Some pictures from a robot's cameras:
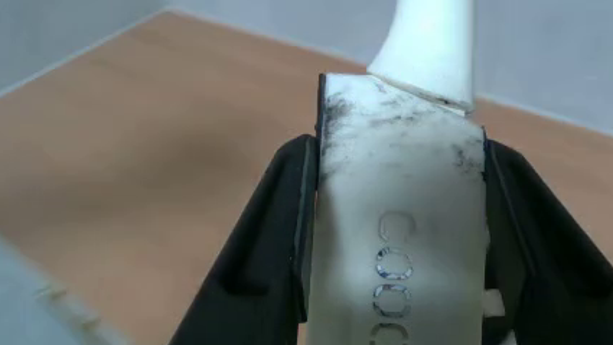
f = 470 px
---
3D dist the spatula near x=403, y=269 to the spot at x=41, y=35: 39.8 in
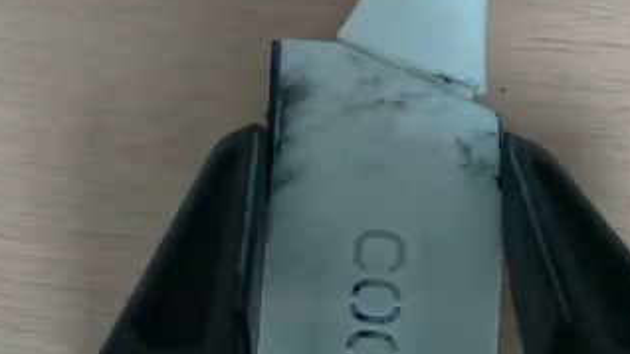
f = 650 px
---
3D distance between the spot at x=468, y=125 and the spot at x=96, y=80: 2.9 in
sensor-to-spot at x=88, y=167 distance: 5.0 in
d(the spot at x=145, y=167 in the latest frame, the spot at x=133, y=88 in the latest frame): 0.6 in
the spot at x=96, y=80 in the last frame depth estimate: 5.0 in
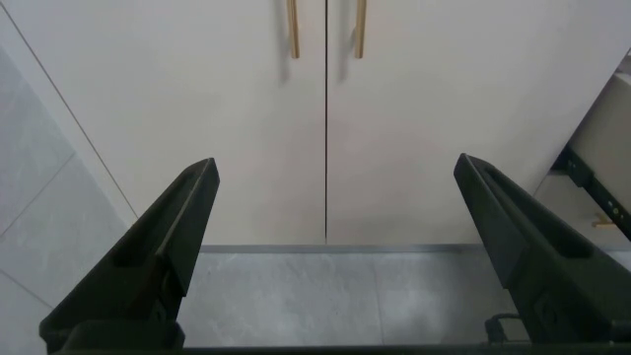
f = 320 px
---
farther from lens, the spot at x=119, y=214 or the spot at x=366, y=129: the spot at x=119, y=214
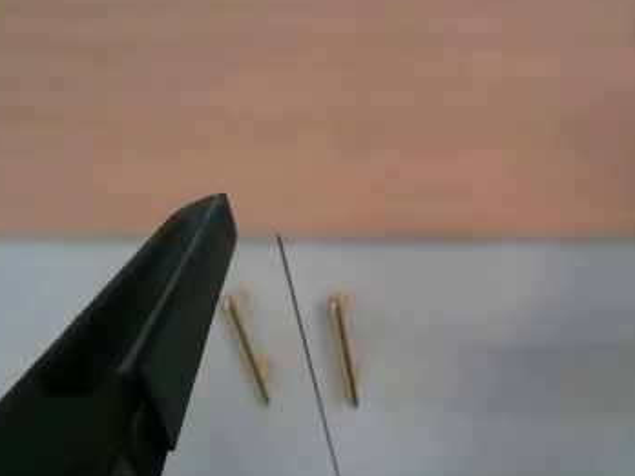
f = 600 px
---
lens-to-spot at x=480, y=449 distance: 25.3 in
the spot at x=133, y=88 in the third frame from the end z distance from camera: 5.1 in
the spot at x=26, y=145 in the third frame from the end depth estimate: 4.9 in
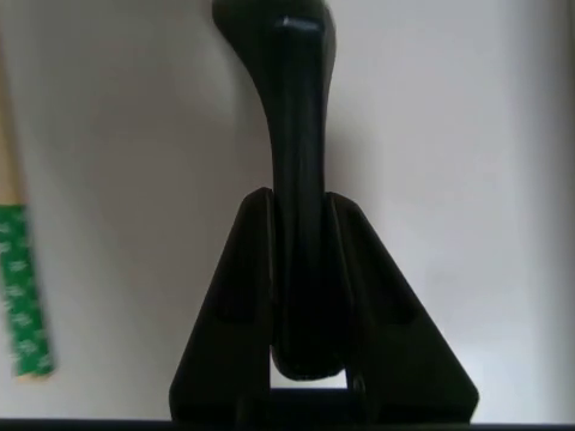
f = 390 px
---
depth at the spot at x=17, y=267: 6.3 in
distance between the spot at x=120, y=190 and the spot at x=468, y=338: 6.8 in
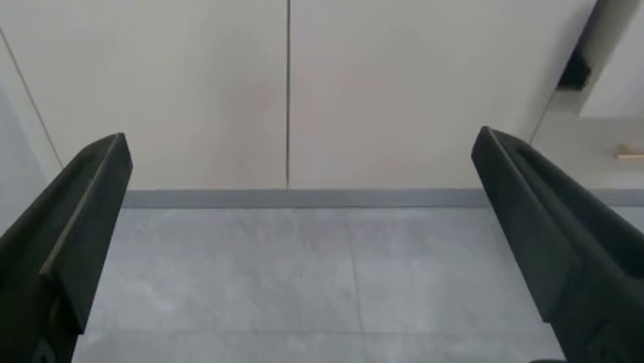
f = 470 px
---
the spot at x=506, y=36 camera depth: 26.4 in
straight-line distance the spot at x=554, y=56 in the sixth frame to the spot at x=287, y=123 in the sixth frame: 15.9 in
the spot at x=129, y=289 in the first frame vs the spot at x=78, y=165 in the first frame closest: the spot at x=129, y=289 in the first frame
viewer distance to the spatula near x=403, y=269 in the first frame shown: 4.6 in
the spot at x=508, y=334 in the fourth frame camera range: 18.3 in
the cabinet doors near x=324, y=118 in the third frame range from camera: 19.5 in
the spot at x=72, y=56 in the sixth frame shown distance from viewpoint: 24.4 in
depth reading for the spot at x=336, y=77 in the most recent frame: 27.4 in
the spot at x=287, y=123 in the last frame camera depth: 29.7 in
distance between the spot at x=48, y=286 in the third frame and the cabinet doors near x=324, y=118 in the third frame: 19.4 in
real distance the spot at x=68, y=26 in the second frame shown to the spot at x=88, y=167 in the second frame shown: 1.1 in
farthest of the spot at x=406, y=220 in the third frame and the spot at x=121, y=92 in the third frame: the spot at x=406, y=220 in the third frame
